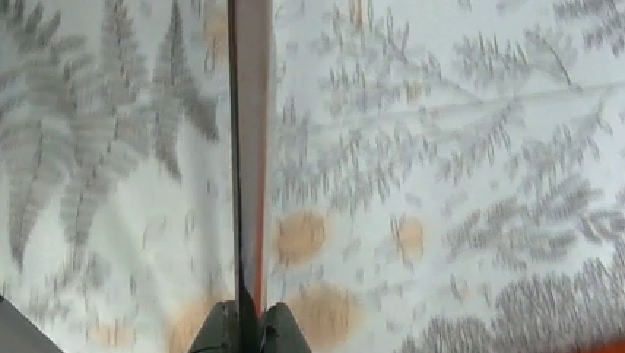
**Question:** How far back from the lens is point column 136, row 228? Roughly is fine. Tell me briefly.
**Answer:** Roughly 0.23 m.

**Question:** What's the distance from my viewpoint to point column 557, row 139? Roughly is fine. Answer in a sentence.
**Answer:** The depth is 0.26 m.

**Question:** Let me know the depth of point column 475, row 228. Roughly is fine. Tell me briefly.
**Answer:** 0.26 m, roughly.

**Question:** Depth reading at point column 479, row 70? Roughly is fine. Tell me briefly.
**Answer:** Depth: 0.24 m.

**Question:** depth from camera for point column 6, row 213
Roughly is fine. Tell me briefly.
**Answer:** 0.21 m from the camera.

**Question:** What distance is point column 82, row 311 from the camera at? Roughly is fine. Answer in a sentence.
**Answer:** It's about 0.23 m away.

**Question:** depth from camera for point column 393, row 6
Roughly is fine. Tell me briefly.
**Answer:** Estimated at 0.23 m.

